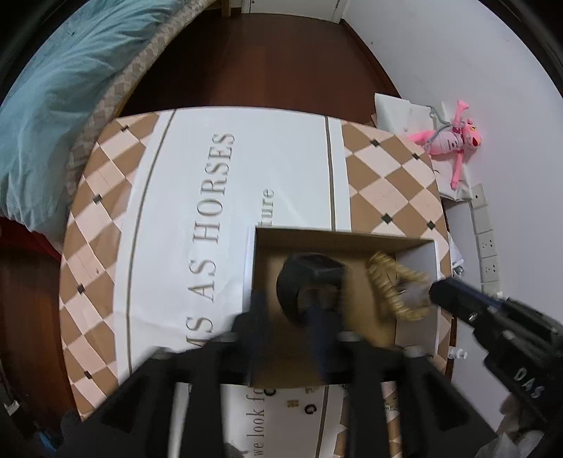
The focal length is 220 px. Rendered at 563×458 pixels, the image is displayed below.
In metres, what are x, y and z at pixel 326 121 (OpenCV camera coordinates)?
(0.063, -0.172, 0.278)

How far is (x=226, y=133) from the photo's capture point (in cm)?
25.2

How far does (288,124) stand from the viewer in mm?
268

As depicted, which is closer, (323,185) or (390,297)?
(390,297)

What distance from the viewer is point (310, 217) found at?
23.9 centimetres

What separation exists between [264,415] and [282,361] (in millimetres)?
80

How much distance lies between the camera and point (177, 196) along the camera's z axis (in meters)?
0.224

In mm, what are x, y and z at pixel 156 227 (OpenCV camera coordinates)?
(-142, -13, 213)

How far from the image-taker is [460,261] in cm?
56.1

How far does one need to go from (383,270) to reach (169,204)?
0.830 ft

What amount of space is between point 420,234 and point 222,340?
0.929 feet

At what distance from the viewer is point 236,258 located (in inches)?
8.60

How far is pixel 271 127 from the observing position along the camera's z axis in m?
0.262

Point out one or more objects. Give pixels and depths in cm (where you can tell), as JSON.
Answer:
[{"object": "open white cardboard box", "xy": [415, 242], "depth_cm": 19.1}, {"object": "tan bead bracelet", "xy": [394, 285]}, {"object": "black smartwatch", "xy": [306, 278], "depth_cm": 16.6}, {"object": "teal duvet", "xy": [71, 88]}]

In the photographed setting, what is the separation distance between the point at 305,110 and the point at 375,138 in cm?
71.1

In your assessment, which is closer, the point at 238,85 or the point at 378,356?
the point at 378,356

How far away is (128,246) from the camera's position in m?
0.203

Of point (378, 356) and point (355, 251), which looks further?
point (355, 251)
